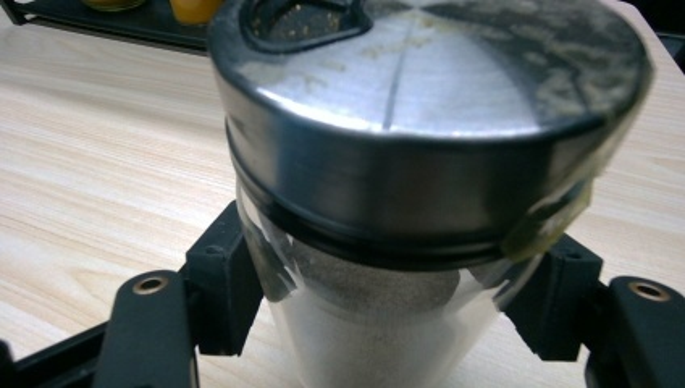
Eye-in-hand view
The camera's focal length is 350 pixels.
depth of the spot at pixel (579, 333): 7.3 centimeters.
measured distance the spot at pixel (627, 222) to the spot at pixel (71, 110): 39.0 centimeters.
the spot at pixel (275, 345) depth value: 15.5 centimeters.
the spot at pixel (71, 110) distance from viewpoint: 27.0 centimeters.
